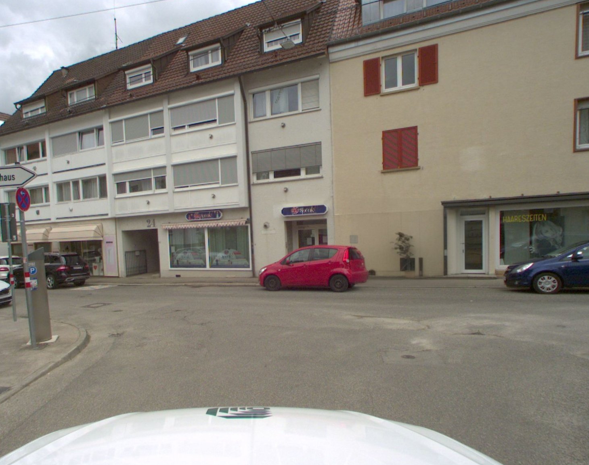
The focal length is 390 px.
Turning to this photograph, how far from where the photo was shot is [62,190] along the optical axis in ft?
73.8

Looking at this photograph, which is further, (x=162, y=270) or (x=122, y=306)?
(x=162, y=270)

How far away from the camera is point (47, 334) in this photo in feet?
21.7

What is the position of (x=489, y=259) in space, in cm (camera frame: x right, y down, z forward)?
(693, 102, 1563)

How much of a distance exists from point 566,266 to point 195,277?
14.3 metres

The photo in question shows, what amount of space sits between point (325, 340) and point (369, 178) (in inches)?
422

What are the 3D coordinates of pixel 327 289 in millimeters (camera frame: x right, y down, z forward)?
(1055, 2018, 14087)

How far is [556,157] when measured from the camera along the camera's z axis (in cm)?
1468

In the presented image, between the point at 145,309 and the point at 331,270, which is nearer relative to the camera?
the point at 145,309

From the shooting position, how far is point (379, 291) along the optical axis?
13.2 m

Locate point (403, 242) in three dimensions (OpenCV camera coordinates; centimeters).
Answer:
(419, 43, 1657)

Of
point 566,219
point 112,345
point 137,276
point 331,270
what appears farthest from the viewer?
point 137,276

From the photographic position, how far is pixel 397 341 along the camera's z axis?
685cm

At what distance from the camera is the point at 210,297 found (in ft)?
41.8

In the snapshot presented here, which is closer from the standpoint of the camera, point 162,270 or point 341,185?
point 341,185

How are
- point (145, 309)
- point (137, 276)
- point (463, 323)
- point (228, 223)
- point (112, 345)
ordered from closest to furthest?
point (112, 345) < point (463, 323) < point (145, 309) < point (228, 223) < point (137, 276)

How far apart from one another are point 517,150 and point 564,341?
32.1 ft

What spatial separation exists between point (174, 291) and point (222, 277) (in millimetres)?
4104

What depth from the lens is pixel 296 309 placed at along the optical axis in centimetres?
998

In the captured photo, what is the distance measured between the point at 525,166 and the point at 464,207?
7.17 feet

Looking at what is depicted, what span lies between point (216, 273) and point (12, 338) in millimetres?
11725

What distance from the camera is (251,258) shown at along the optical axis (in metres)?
18.2

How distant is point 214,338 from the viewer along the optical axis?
23.6 feet
